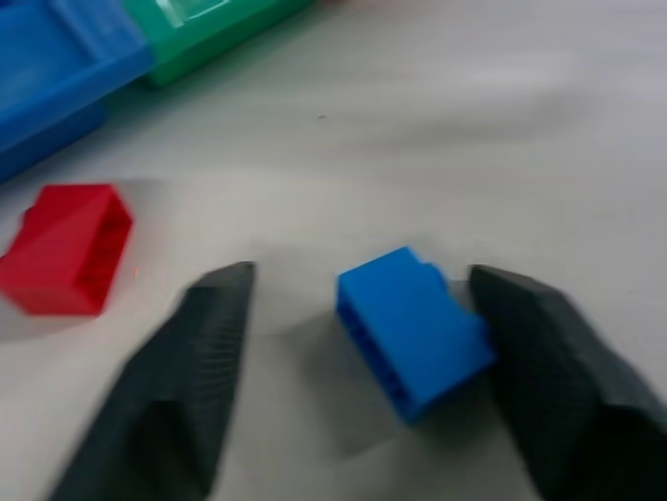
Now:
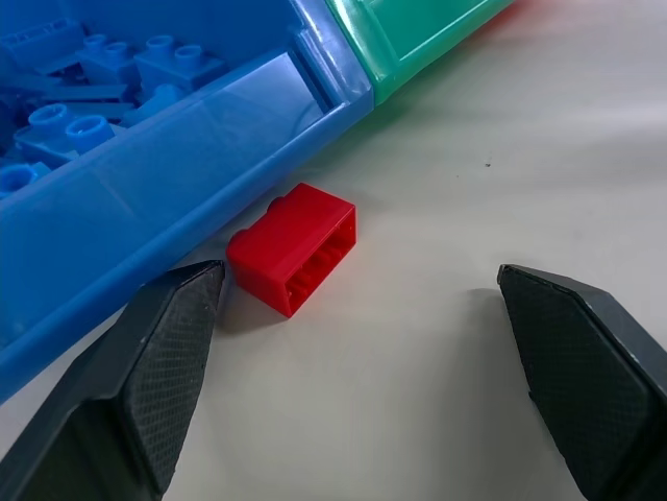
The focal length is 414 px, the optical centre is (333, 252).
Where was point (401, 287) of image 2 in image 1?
[204, 232]
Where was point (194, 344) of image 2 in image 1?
on the gripper
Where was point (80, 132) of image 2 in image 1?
out of view
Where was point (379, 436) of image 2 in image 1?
hidden
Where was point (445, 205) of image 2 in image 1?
[265, 157]
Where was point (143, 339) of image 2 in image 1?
on the gripper
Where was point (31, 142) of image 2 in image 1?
out of view
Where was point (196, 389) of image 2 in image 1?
on the gripper
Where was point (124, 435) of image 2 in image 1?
on the gripper
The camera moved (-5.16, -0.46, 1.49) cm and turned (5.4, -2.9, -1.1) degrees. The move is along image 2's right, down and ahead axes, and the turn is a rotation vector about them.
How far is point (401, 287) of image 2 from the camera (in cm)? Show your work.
Same point in image 1: (204, 232)
Lens distortion: small
Without the rotation = (204, 232) rotated by (-5.4, 2.9, 1.1) degrees = (227, 269)
Disparity in x = 227 - 401 = -174 px
Pixels from centre = 227 - 333 = -106 px
Depth = (focal length * move right - pixels from centre * move ahead) / disparity = (414 * (-5.16) - (-106) * 1.49) / (-174) = (-2136.24 - (-157.94)) / (-174) = -1978.3 / (-174) = 11.4 cm
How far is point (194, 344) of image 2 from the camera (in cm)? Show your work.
Same point in image 1: it moves with the camera, so can't triangulate
Estimated depth ≈ 8.0 cm
